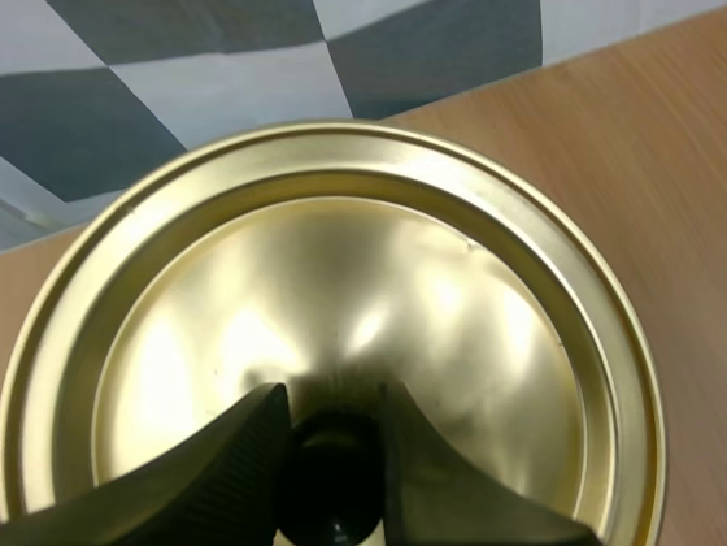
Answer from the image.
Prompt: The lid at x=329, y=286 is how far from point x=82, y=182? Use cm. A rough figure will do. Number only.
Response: 41

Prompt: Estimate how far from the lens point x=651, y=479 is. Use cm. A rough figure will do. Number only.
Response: 13

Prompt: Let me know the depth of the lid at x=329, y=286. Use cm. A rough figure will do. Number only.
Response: 15

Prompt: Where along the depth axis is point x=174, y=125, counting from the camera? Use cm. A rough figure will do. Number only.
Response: 41

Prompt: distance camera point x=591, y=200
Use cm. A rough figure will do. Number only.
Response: 34

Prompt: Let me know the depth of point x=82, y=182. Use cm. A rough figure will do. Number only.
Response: 46

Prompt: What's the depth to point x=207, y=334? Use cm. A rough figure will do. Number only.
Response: 15

